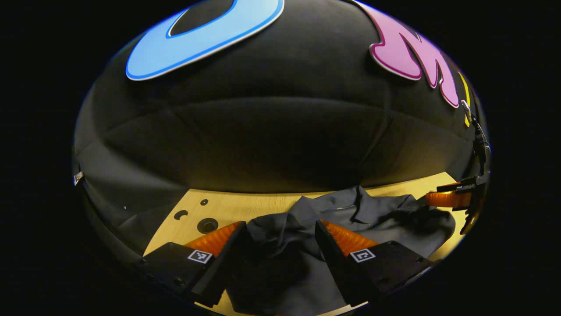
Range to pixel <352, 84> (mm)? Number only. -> 136
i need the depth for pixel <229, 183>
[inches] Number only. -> 12.6
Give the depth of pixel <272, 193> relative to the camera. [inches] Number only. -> 13.9
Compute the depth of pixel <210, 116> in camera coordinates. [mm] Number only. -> 176
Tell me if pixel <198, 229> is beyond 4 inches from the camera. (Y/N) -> Y
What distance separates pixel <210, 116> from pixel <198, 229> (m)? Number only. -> 0.279
